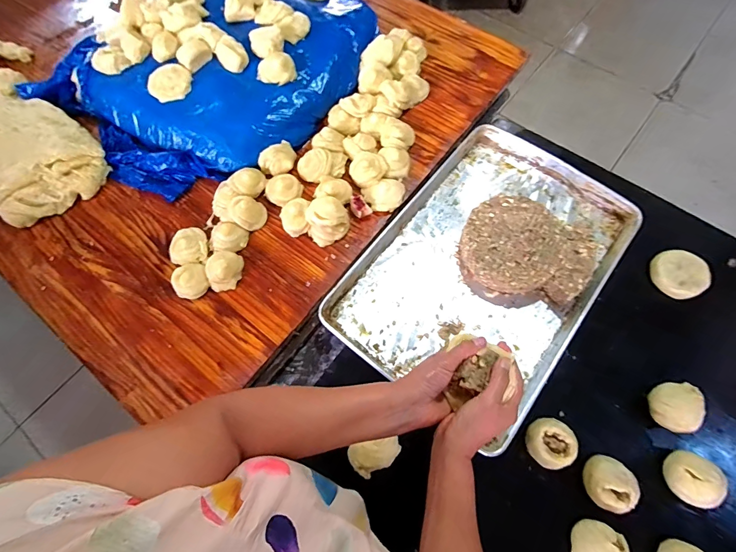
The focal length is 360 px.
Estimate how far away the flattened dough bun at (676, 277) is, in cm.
72.1
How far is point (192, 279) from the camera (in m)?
0.699
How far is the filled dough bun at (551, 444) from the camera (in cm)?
61.3
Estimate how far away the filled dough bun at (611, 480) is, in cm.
58.5
